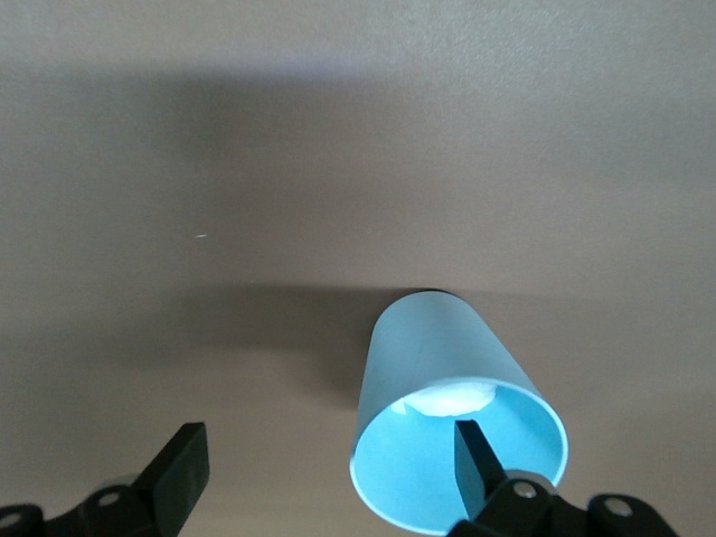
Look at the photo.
Range to the point at <459, 445>?
Answer:
14.0 cm
Which object has the greater depth, the point at <472, 139> or the point at <86, 393>?
Answer:
the point at <86, 393>
Find which of the point at <206, 405> and the point at <233, 177> lies farther from the camera.
Answer:
the point at <206, 405>
